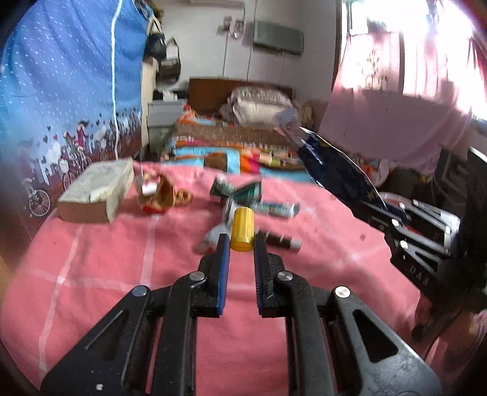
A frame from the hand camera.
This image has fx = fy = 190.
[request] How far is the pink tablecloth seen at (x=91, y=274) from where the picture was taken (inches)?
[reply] Estimated at 4.8 in.
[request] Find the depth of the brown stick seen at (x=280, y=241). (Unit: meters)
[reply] The depth is 0.184 m.
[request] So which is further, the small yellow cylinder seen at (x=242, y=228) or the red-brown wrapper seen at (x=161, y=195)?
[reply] The red-brown wrapper.
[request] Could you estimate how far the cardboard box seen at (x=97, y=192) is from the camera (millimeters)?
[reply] The camera is 185 mm from the cardboard box seen at (x=97, y=192).
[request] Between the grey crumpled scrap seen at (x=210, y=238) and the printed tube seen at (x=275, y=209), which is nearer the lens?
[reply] The grey crumpled scrap, by the look of it.
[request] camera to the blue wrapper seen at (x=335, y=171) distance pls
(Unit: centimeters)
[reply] Depth: 15.6 cm.
